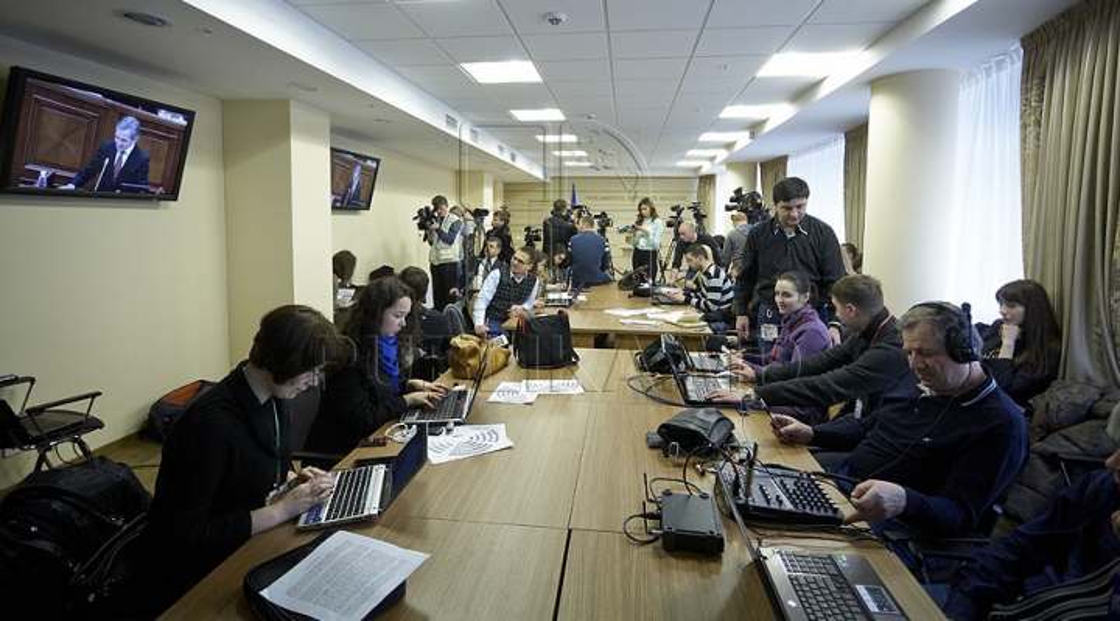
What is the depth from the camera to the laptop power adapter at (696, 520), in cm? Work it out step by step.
Edge pixels: (660, 523), (722, 524)
Actual size across the view ≈ 13.1 cm
Size in the image = √((722 − 660)² + (524 − 523)²) = 62 px
Focal length ≈ 610 px
Distance from the camera = focal length × actual size / size in the image = 610 × 13.1 / 62 = 128.9 cm
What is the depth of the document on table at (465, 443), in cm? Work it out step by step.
Edge pixels: (427, 449), (506, 432)
Actual size across the view ≈ 25.0 cm
Size in the image = √((506 − 427)² + (449 − 432)²) = 81 px
Distance from the camera = focal length × actual size / size in the image = 610 × 25.0 / 81 = 188.3 cm
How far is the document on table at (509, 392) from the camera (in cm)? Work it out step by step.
Edge pixels: (492, 392), (537, 395)
Actual size across the view ≈ 18.2 cm
Size in the image = √((537 − 492)² + (395 − 392)²) = 45 px
Distance from the camera = focal length × actual size / size in the image = 610 × 18.2 / 45 = 246.7 cm
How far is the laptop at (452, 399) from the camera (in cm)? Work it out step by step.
Edge pixels: (402, 422), (488, 343)
Actual size across the view ≈ 41.1 cm
Size in the image = √((488 − 402)² + (422 − 343)²) = 117 px
Distance from the camera = focal length × actual size / size in the image = 610 × 41.1 / 117 = 214.3 cm
